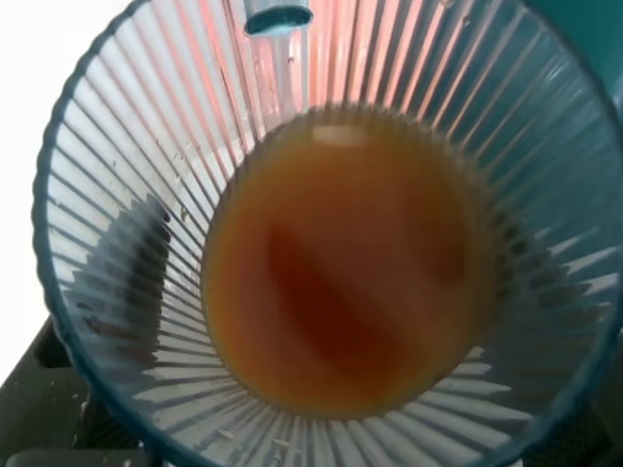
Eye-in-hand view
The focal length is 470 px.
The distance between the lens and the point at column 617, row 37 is 22.6 cm.
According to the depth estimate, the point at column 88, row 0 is 28.5 cm from the camera.
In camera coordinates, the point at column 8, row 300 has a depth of 37.2 cm.
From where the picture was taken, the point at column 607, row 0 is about 21.6 cm away.
